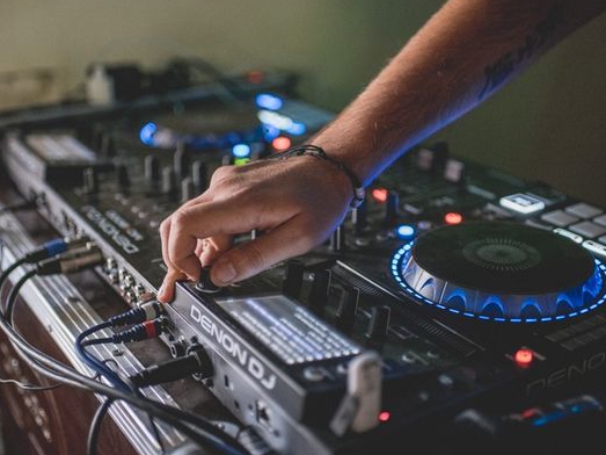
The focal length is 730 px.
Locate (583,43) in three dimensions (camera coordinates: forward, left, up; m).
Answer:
(1.31, -0.50, 0.33)

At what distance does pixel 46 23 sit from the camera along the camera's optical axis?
2.09 meters

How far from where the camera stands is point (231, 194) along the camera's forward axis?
0.75 m

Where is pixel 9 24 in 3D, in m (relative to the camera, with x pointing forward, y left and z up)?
(2.06, 0.84, 0.58)

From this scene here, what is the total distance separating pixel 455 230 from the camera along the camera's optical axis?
0.86 m

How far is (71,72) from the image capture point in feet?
7.02

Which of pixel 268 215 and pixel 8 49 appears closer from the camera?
pixel 268 215

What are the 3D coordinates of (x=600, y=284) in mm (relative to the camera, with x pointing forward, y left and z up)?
(800, -323, -62)

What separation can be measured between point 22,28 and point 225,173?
5.07 ft

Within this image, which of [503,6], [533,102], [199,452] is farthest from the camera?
[533,102]

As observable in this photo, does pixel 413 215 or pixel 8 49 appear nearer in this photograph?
pixel 413 215

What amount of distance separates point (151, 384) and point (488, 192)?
0.60 metres

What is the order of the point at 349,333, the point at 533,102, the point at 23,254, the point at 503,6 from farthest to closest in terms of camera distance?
the point at 533,102, the point at 23,254, the point at 503,6, the point at 349,333

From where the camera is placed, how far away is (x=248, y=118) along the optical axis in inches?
54.5

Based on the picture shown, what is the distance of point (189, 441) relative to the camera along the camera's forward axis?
63 centimetres

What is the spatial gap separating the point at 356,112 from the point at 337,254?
0.58ft

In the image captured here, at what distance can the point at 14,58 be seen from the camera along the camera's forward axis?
6.84 feet

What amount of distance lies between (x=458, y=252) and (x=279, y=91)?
0.97 meters

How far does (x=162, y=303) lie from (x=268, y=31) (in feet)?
4.15

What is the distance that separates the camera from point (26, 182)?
1.22 m

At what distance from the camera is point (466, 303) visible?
744mm

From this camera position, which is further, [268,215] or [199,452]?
[268,215]

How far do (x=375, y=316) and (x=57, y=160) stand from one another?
67cm
